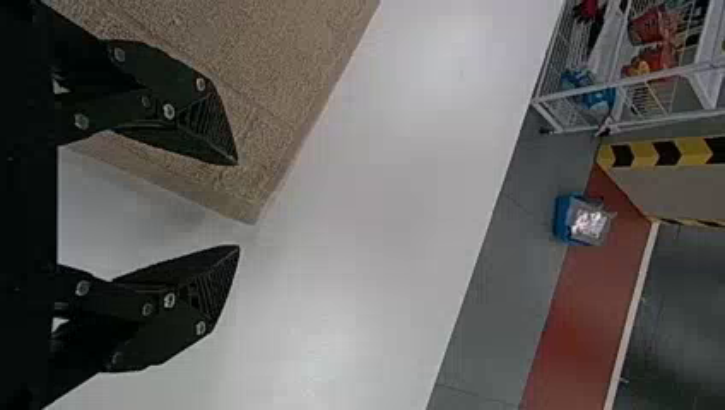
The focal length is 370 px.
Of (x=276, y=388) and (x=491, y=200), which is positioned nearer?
(x=276, y=388)

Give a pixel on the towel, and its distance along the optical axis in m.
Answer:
(282, 69), 0.228 m

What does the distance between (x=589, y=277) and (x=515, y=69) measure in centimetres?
204.2

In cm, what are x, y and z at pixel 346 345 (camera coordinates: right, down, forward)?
(-1.6, 10.2, 26.5)

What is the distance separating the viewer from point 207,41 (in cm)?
20.5

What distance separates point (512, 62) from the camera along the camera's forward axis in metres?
0.35

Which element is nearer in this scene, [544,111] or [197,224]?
[197,224]

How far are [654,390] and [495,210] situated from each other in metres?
2.18

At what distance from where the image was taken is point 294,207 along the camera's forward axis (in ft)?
0.79

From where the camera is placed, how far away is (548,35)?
378mm

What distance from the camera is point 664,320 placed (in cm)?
261.0

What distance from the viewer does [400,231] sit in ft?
0.94

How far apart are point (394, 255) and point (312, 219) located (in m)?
0.07

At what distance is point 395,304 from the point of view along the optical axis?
0.29 meters

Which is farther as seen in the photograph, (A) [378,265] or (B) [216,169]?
(A) [378,265]

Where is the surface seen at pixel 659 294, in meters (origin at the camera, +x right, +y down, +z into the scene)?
(2.010, 0.631, 2.539)

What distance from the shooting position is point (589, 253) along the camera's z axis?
2.00 meters

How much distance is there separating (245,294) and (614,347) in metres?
2.66
